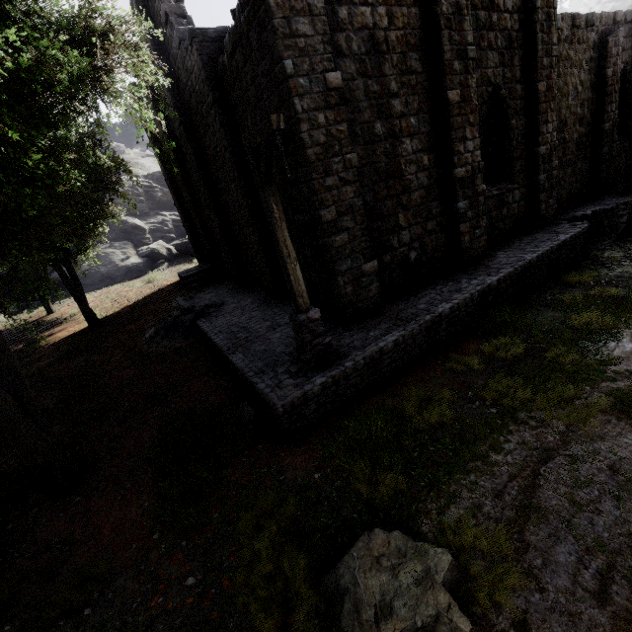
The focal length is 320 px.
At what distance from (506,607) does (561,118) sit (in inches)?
629

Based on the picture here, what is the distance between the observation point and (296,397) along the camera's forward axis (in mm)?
6066

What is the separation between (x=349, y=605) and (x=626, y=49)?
22536mm

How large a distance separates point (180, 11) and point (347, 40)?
8.90 meters

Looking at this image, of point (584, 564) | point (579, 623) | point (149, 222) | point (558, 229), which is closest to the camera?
point (579, 623)

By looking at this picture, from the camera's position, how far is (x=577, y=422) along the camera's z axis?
15.8 ft

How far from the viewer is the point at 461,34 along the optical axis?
27.8 feet

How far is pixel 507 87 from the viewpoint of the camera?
404 inches

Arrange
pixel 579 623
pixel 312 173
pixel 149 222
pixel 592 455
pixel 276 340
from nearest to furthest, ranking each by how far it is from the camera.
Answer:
pixel 579 623 → pixel 592 455 → pixel 312 173 → pixel 276 340 → pixel 149 222

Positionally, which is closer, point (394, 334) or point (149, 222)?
point (394, 334)

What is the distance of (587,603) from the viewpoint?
301 cm

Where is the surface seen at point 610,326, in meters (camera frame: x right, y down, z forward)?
(6.27, 0.22, 6.72)

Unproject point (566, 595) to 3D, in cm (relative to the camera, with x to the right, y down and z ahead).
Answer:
(245, 274, 309)

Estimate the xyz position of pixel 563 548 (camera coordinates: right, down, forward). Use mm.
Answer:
(2699, 2537, 3447)

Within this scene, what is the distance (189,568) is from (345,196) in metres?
7.64

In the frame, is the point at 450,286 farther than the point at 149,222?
No

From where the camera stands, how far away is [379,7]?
7496mm

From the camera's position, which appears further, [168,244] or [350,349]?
[168,244]

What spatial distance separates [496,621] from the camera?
304cm

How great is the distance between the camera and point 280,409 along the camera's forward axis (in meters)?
5.92

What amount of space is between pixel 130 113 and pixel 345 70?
4.83 m

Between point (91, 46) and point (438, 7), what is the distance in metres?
8.22

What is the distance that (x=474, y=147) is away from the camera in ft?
31.3
